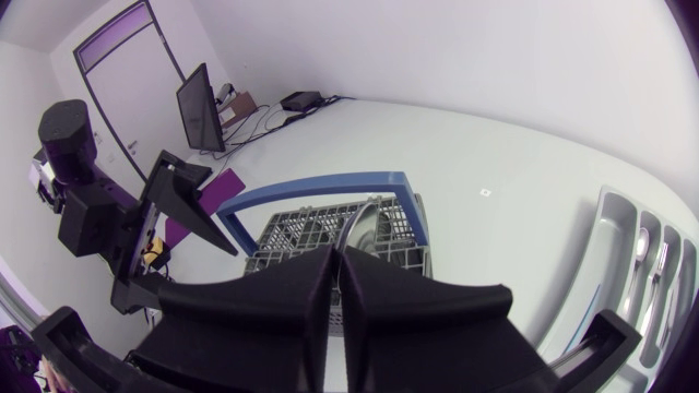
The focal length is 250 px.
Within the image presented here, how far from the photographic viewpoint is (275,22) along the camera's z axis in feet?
3.441

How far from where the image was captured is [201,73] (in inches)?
31.84

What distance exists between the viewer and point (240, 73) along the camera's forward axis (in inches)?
79.26

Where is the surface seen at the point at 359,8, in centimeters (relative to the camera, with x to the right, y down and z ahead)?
(6.5, -56.4, 64.9)

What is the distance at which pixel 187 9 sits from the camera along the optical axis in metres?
1.855

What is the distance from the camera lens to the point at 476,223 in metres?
0.358

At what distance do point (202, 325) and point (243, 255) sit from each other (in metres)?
0.514

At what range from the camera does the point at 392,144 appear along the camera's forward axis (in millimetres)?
627

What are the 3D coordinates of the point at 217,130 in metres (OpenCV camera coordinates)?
(-0.491, -0.217, 0.902)

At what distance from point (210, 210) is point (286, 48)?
3.004 feet

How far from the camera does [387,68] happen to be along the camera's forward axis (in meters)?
0.757

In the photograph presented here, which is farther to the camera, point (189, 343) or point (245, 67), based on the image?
point (245, 67)

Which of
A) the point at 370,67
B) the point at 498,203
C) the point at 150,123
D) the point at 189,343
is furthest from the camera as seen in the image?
the point at 150,123

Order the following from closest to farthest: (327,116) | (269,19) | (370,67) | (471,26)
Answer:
1. (471,26)
2. (370,67)
3. (327,116)
4. (269,19)

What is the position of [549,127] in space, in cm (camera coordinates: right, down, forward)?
(51.1, -13.9, 43.0)

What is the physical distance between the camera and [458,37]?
1.606 ft

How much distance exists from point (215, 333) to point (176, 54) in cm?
301.5

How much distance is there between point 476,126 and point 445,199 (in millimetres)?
274

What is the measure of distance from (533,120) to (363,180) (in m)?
0.547

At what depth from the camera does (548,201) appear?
0.316 m

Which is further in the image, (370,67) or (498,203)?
(370,67)

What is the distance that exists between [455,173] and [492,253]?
7.92 inches

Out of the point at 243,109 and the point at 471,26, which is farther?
the point at 243,109
